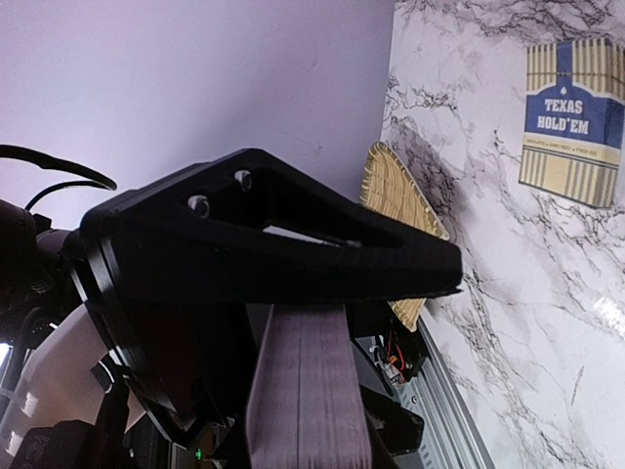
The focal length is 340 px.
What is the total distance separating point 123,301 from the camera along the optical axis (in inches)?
3.05

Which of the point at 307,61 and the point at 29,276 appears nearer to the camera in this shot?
the point at 29,276

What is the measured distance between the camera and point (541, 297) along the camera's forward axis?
0.611 feet

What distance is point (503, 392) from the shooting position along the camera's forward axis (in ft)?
0.704

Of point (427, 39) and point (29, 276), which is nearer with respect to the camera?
point (29, 276)

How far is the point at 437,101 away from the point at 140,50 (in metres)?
0.411

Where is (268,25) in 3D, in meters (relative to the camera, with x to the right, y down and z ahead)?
(-0.051, -0.291, 0.414)

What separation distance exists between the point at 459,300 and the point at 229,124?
1.317 feet

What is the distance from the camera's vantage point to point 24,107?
410 mm

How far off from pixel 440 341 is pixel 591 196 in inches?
9.20

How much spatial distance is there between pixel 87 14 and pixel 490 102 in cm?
53.3

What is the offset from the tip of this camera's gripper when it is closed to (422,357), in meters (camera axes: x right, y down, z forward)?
(0.133, 0.091, 0.256)

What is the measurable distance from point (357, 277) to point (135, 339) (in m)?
0.064

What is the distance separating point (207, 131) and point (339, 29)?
25.1 cm

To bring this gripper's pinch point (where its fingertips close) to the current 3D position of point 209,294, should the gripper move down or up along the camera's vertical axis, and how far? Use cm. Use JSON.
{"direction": "up", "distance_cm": 3.6}

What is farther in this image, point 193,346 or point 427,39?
point 427,39

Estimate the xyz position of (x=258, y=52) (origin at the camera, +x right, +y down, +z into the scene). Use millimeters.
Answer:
(-66, -258, 435)

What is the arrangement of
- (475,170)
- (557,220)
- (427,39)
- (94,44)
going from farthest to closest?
(94,44)
(427,39)
(475,170)
(557,220)

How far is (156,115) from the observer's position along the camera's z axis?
46.6cm

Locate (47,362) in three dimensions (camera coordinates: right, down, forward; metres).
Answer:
(-0.086, 0.044, 0.083)

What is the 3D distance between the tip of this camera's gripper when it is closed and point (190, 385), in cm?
3.6

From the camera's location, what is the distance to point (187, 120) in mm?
479

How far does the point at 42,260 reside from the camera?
5.01 inches

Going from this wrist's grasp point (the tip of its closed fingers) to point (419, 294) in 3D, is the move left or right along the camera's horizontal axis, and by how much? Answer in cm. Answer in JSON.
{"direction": "right", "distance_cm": 3.3}

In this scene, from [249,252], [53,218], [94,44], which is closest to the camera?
[249,252]

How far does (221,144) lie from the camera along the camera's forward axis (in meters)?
0.508

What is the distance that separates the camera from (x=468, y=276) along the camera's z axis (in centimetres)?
27.7
